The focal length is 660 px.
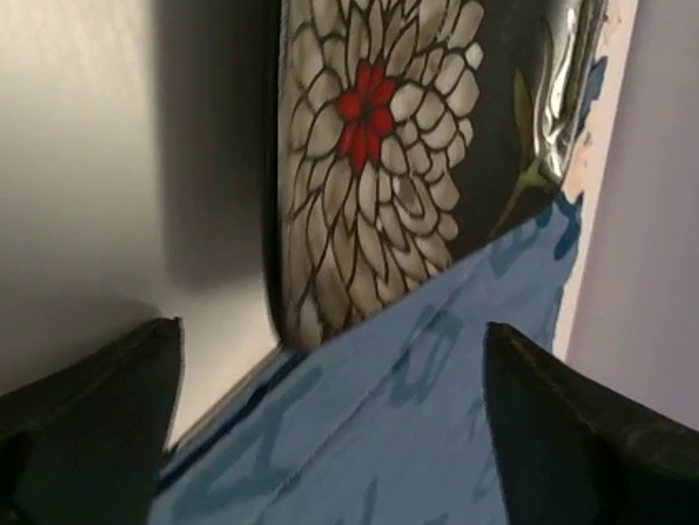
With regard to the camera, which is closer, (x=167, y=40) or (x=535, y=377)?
(x=535, y=377)

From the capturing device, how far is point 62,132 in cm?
11.3

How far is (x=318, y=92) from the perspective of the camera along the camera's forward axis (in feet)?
0.492

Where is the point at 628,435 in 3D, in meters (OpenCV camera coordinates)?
(0.034, 0.021, 0.080)

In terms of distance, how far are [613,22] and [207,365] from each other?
0.317 m

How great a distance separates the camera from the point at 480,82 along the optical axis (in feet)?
0.725

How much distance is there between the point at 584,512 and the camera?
81 mm

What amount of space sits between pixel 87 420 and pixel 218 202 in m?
0.064

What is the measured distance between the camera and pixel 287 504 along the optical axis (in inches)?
8.72

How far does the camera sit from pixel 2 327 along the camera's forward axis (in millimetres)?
116

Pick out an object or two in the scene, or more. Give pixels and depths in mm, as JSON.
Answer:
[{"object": "plate", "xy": [390, 105], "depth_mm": 181}]

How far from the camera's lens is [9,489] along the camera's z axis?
0.259 ft

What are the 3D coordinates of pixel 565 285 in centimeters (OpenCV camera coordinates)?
(16.0, 1.7, 48.4)

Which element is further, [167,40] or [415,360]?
[415,360]

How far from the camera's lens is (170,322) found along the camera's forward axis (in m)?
0.145

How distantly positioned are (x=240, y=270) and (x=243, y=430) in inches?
1.97

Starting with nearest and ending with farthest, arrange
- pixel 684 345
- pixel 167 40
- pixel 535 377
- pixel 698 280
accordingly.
pixel 535 377 < pixel 167 40 < pixel 698 280 < pixel 684 345
